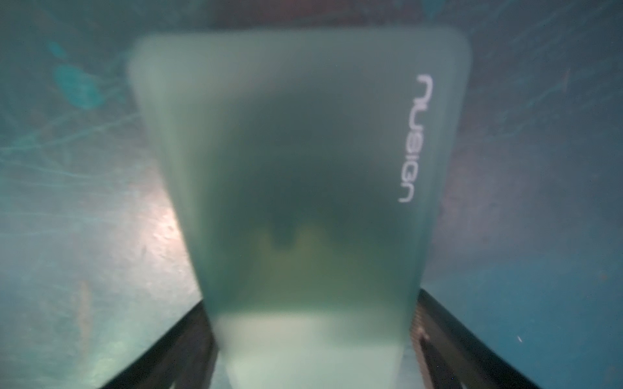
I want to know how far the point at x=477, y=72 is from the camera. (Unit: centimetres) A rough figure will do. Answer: 7 centimetres.
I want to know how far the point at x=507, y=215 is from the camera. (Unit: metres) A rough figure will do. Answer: 0.09 metres.
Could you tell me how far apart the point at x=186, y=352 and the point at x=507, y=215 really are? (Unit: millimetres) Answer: 130 millimetres.
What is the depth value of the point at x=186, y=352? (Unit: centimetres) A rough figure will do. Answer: 7 centimetres.
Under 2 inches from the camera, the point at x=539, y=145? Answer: No.
